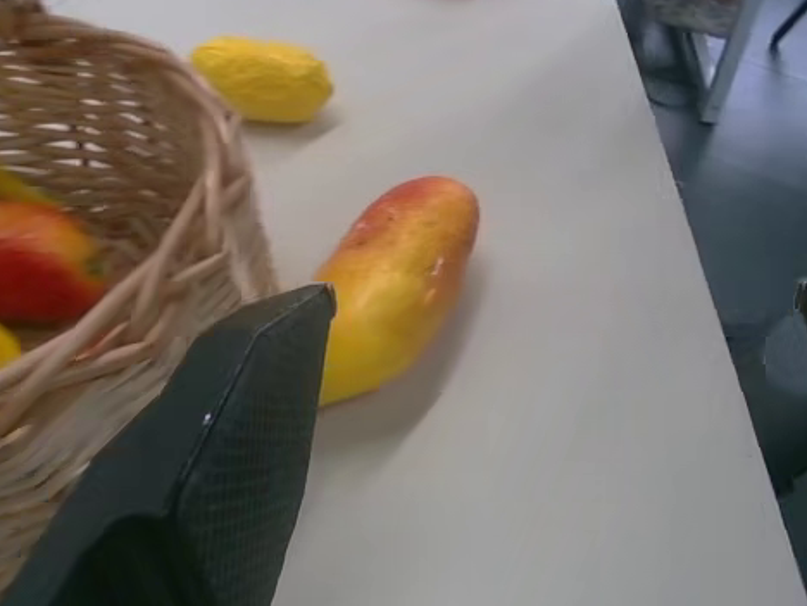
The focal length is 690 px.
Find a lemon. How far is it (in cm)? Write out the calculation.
Location: (276, 82)
Endpoints: (256, 120), (266, 41)
Span in the image = √((266 - 256)² + (120 - 41)²) = 80 px
True span ≈ 4.3 cm
Distance = focal length · true span / span in the image = 690 · 4.3 / 80 = 37.1 cm
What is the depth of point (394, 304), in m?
0.245
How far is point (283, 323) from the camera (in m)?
0.081
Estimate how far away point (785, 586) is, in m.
0.225
